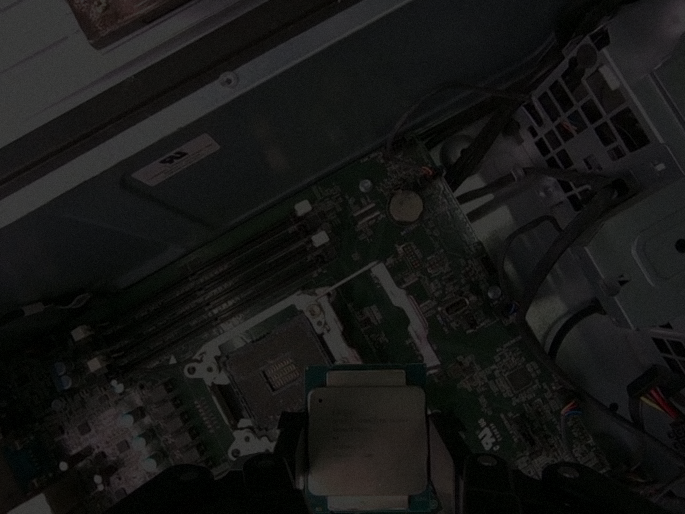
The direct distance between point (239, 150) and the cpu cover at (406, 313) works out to 13.8 cm.
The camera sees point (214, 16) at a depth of 28.6 cm.
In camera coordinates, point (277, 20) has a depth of 11.1 cm.
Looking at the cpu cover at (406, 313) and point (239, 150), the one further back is the cpu cover at (406, 313).
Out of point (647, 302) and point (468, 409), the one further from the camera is point (468, 409).
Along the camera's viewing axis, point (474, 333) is 25.3 cm out.
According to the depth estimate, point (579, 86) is 20.4 cm from the camera.
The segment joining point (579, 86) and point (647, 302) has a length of 10.8 cm.
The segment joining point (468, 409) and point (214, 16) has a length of 30.4 cm.
